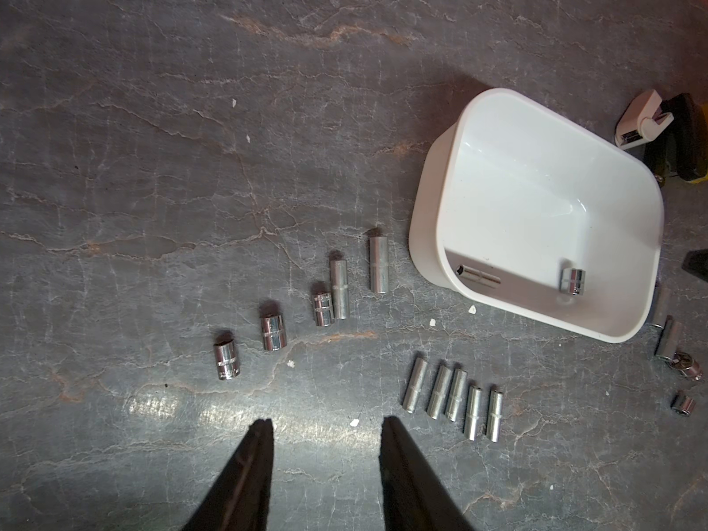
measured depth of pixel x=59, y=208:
0.19 metres
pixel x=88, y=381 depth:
0.20 metres
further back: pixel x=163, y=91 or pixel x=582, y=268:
pixel x=582, y=268
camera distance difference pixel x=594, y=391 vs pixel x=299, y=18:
0.13 metres
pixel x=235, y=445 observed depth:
0.24 metres
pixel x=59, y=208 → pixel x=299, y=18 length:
0.24 metres
